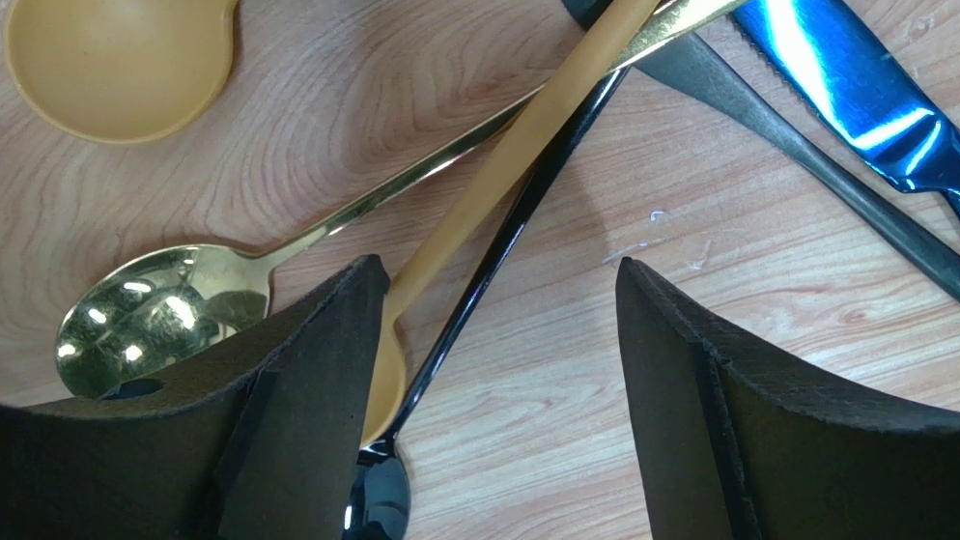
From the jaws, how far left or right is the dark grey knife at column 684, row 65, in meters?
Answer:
My estimate is 0.042 meters right.
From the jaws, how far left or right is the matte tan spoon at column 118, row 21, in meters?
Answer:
My estimate is 0.082 meters left.
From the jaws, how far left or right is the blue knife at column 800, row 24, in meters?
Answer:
My estimate is 0.066 meters right.
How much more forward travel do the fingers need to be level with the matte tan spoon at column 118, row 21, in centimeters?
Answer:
3.3 centimeters in the pointing direction.
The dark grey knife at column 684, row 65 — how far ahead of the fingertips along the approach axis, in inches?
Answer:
Still 1.4 inches.
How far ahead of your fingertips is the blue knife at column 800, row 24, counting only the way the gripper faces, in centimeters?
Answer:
3.7 centimeters forward.
